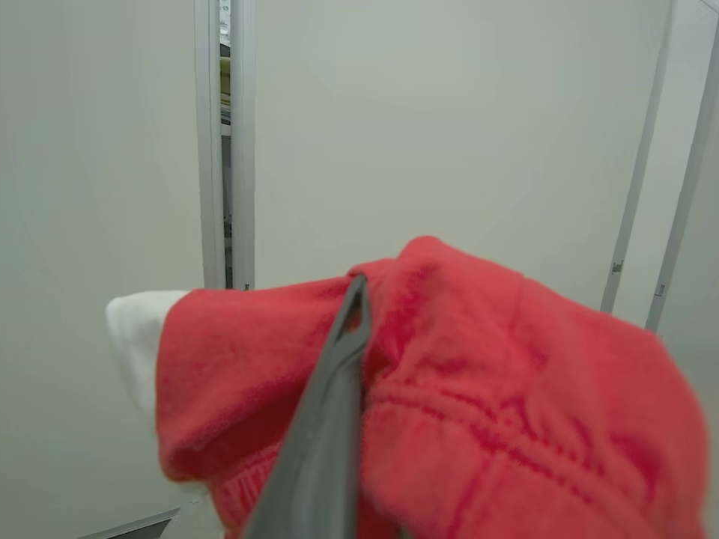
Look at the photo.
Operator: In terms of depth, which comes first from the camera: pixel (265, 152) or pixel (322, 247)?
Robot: Pixel (265, 152)
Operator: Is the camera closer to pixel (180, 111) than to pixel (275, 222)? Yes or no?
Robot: Yes
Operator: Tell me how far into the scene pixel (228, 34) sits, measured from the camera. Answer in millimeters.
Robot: Around 496mm
